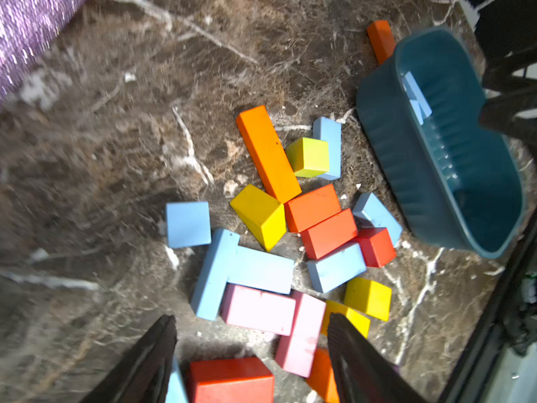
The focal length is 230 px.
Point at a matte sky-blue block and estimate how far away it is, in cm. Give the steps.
Pixel: (188, 214)
Opposite edges: (167, 225), (210, 223)
Apparent span = √((210 − 167)² + (225 − 223)²) = 43 px
True span ≈ 3.0 cm
Distance = focal length × true span / apparent span = 230 × 3.0 / 43 = 16.0 cm
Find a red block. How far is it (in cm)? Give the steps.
Pixel: (324, 237)
Opposite edges: (322, 221), (336, 247)
Apparent span = √((336 − 322)² + (247 − 221)²) = 30 px
True span ≈ 2.9 cm
Distance = focal length × true span / apparent span = 230 × 2.9 / 30 = 22.2 cm
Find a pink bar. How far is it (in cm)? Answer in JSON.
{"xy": [257, 309], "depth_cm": 18.6}
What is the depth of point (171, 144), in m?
0.194
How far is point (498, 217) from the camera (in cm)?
28.7
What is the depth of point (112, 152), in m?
0.176
